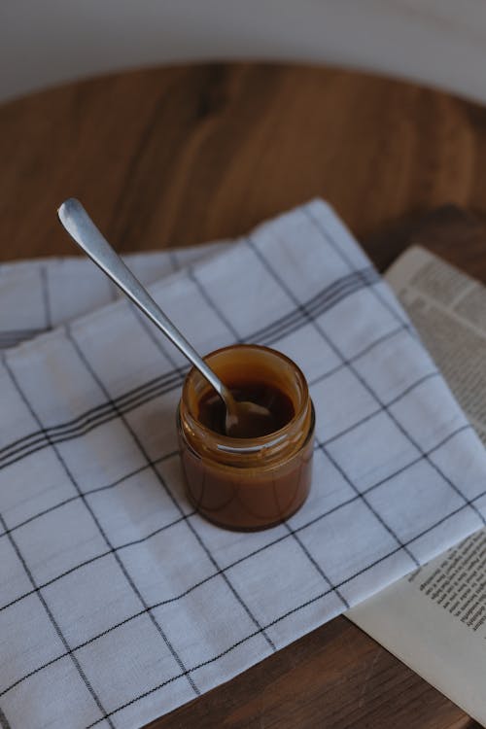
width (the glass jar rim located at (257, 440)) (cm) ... 5.3
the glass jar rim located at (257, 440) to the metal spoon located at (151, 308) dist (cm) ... 7.5
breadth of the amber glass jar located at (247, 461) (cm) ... 5.9
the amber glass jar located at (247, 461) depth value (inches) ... 22.4
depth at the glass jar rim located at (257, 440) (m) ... 0.560
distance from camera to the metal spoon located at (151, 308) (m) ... 0.574
